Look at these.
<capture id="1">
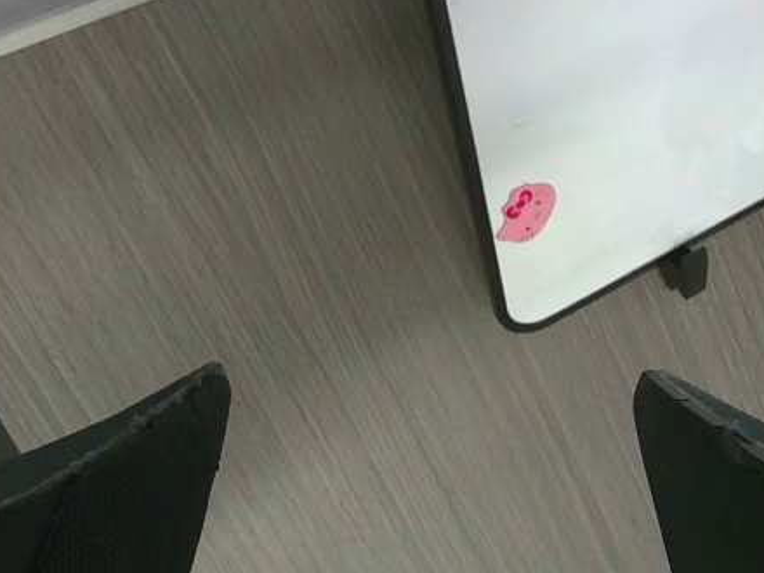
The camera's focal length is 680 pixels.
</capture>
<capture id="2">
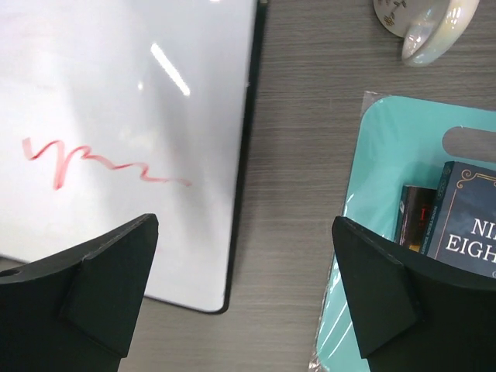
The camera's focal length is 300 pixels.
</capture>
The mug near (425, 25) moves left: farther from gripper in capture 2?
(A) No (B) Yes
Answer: A
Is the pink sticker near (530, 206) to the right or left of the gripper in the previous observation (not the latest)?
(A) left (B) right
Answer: B
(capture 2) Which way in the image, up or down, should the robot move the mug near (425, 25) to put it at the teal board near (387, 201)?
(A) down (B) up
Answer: A
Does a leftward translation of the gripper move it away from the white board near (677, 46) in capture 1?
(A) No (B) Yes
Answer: B
